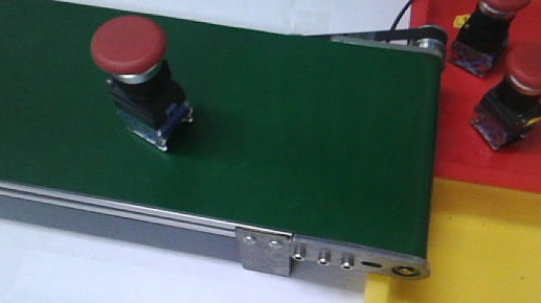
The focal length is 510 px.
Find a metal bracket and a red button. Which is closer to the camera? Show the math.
Metal bracket: at (264, 248), depth ≈ 31.4 cm
Red button: at (129, 44), depth ≈ 26.1 cm
Comparison: 26.1 < 31.4
Answer: red button
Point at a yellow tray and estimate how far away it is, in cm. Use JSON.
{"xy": [517, 281], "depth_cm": 35.0}
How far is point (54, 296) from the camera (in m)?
0.355
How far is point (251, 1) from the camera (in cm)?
46.8
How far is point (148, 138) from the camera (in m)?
0.318
